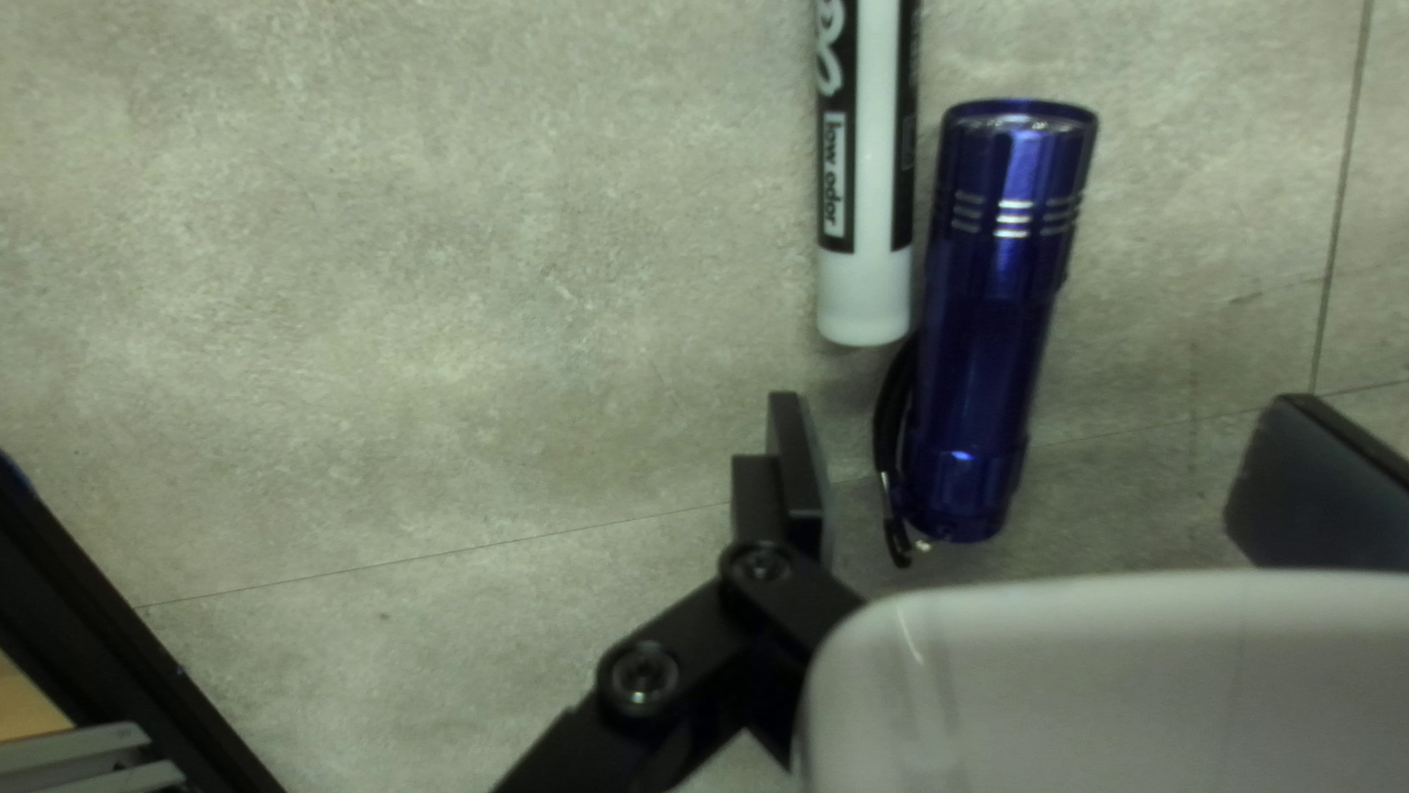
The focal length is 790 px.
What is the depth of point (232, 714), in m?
0.243
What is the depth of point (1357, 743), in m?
0.065
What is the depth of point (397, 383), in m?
0.180
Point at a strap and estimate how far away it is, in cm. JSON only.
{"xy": [889, 426], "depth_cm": 17.6}
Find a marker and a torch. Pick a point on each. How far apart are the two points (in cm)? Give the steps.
Marker: pixel (867, 192), depth ~ 13.7 cm
Torch: pixel (1001, 315), depth ~ 14.0 cm
Gap in the image plane ~ 3.2 cm
Depth gap = 14.0 - 13.7 = 0.3 cm
Total distance = sqrt(gap in the image plane**2 + depth gap**2) = sqrt(3.2**2 + 0.3**2) = 3.2 cm
